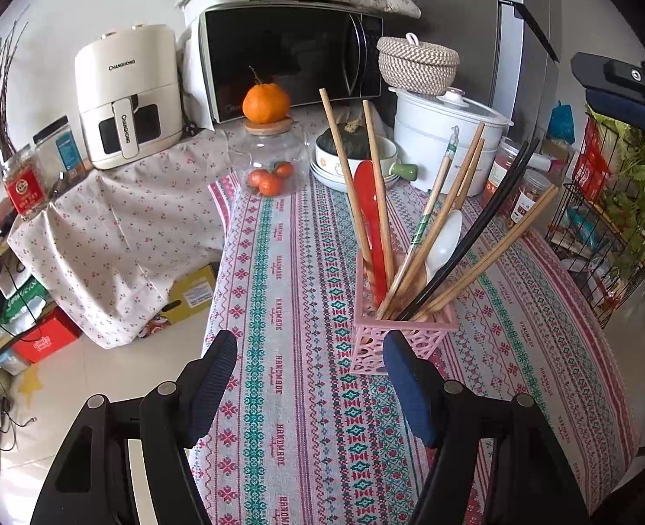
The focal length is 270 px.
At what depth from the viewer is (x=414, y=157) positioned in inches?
18.21

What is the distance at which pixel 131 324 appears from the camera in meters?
0.476

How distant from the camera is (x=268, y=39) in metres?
0.387

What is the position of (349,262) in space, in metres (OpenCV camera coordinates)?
(0.036, -0.001, 0.360)

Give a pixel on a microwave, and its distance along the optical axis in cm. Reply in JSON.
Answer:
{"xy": [294, 56], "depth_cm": 44.7}

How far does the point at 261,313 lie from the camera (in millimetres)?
298

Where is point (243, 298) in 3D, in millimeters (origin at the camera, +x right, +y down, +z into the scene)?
(-96, 44, 311)

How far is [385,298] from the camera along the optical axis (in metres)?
0.219

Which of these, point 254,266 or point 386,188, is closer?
point 254,266

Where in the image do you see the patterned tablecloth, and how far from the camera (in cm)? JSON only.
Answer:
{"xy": [302, 407], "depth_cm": 22.4}

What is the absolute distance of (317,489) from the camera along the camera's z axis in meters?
0.166

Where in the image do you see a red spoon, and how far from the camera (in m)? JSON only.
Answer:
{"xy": [369, 216], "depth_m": 0.223}

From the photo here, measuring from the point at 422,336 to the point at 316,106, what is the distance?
0.619 m

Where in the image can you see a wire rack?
[610, 216]

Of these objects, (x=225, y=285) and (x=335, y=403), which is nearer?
(x=335, y=403)

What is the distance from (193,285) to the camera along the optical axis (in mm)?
601

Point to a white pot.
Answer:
[445,134]

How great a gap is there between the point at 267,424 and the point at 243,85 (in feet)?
1.833

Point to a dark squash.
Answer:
(350,147)

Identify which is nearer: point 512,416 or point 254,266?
point 512,416

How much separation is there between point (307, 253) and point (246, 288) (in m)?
0.099

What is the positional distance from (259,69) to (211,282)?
51.1 cm

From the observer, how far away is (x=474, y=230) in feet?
0.591
